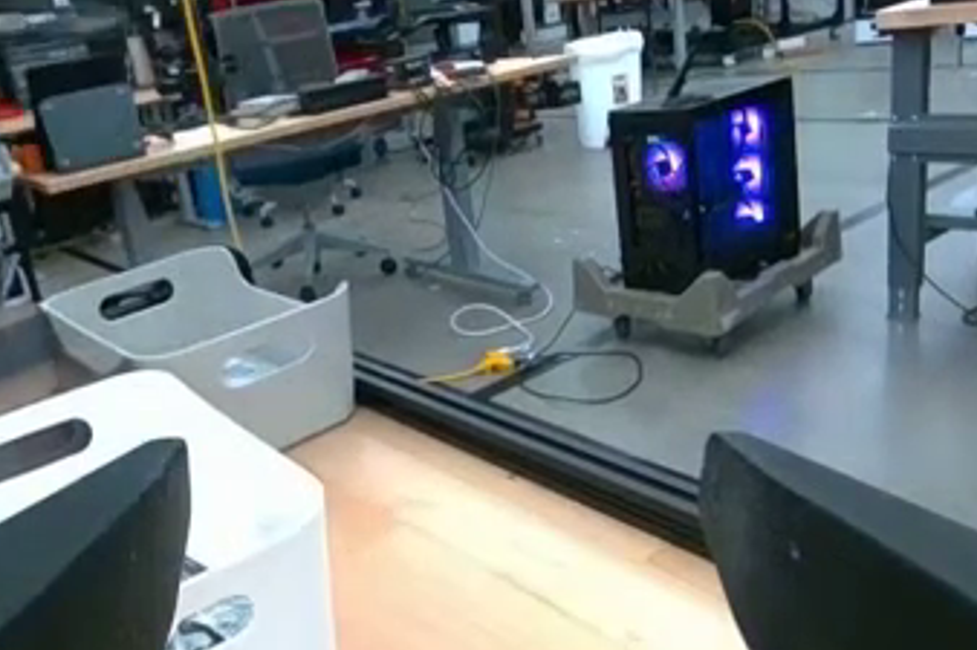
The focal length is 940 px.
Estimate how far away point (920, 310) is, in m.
2.425
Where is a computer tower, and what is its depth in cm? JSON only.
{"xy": [703, 148], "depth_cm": 246.3}
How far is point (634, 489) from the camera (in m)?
0.430
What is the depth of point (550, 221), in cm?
364.9
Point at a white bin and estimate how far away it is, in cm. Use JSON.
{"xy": [177, 316], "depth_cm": 68.8}
